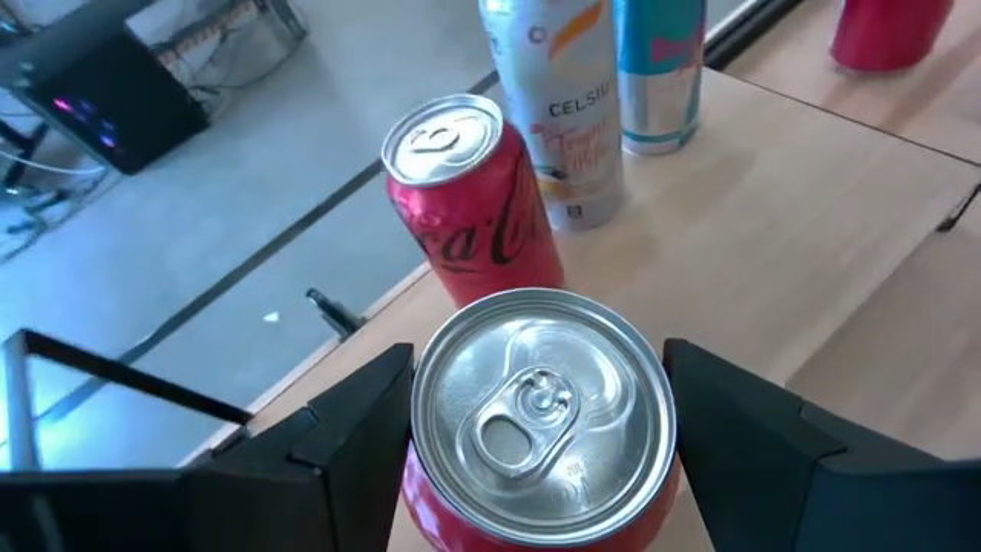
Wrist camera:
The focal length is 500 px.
Dragging a cursor across the photo from the right edge to the left edge, which would it pass first, the blue can at (659, 69) or the red cola can at (466, 193)?
the blue can
Would pushing the red cola can at (466, 193) away from the blue can at (659, 69) send it rightward in this image?
no
